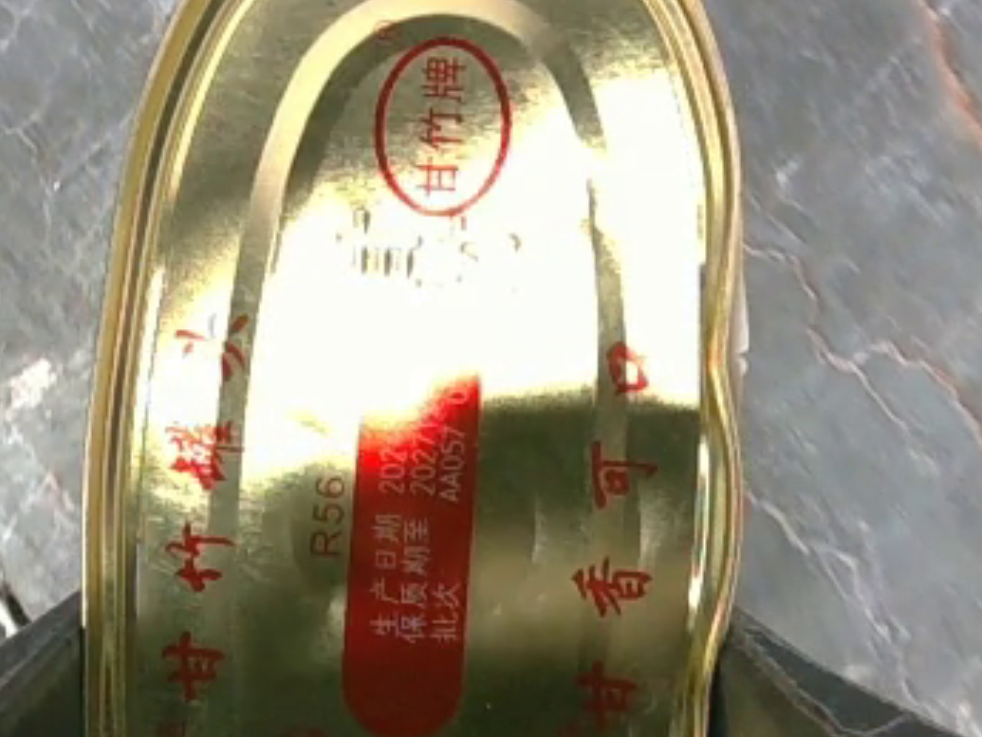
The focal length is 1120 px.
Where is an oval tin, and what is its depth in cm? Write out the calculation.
Pixel: (414, 453)
Endpoints: (89, 506), (738, 506)
Size in the image = 738 - 89 = 649 px
Actual size ≈ 7.2 cm
Distance from the camera = focal length × actual size / size in the image = 1120 × 7.2 / 649 = 12.4 cm
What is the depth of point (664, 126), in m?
0.123
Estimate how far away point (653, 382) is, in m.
0.121
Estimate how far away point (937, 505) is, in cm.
18.9
